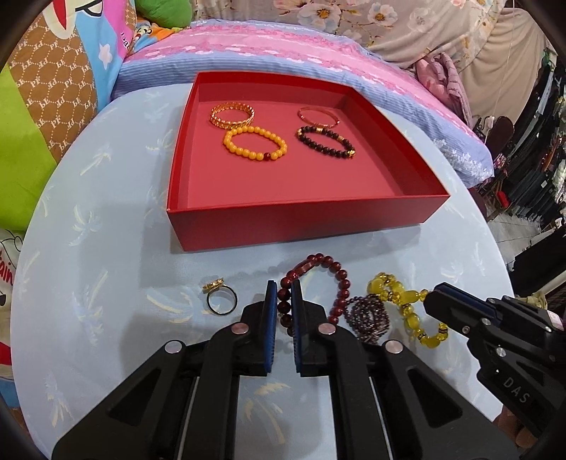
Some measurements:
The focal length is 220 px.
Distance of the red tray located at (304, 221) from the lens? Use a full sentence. Measured from the camera, the red tray located at (304, 221) is 0.143 metres away.
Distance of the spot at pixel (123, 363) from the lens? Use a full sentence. Measured from the camera, the spot at pixel (123, 363) is 0.094 metres away.
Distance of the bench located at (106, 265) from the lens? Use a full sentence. Measured from the camera, the bench located at (106, 265) is 0.124 metres away.
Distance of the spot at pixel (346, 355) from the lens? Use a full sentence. Measured from the camera, the spot at pixel (346, 355) is 0.063 metres away.
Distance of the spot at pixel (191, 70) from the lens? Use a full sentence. Measured from the camera, the spot at pixel (191, 70) is 0.314 metres away.
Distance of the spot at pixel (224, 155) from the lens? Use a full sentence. Measured from the camera, the spot at pixel (224, 155) is 0.204 metres away.
